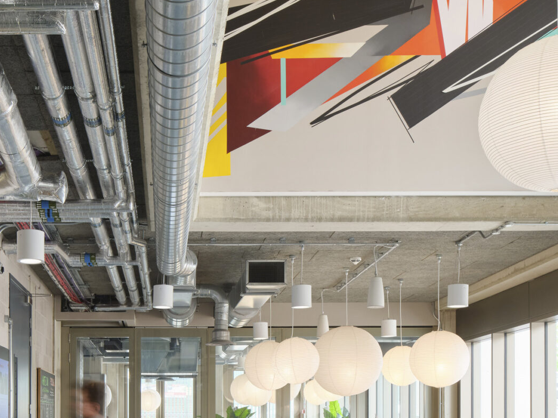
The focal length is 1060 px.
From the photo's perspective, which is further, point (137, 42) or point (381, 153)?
point (381, 153)

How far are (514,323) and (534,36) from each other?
5.29 m

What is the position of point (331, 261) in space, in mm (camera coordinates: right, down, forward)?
(607, 608, 12315)

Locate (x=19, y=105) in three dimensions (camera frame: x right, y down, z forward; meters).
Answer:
(-1.65, -0.66, 6.72)

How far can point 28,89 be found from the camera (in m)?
6.52

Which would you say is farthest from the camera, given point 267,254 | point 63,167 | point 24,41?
point 267,254

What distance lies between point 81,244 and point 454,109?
5.07 meters

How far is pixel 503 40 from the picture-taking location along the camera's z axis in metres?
8.21

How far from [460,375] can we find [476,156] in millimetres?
1843

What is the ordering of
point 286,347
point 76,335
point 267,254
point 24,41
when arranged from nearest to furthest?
point 24,41
point 286,347
point 267,254
point 76,335

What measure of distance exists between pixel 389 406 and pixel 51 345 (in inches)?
206

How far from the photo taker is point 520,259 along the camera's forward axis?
1178cm

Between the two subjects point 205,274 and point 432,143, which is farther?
point 205,274

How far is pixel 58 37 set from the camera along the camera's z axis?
532 cm

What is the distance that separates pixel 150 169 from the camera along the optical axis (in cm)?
669

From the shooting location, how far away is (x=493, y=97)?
435cm

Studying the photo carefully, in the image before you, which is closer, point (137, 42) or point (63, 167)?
point (137, 42)

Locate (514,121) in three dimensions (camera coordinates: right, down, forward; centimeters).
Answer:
(94, -35, 428)

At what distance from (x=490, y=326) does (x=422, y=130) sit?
608 centimetres

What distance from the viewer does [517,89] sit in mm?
4223

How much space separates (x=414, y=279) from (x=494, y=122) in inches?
379

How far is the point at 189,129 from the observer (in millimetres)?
5273

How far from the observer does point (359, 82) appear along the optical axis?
8.20 m
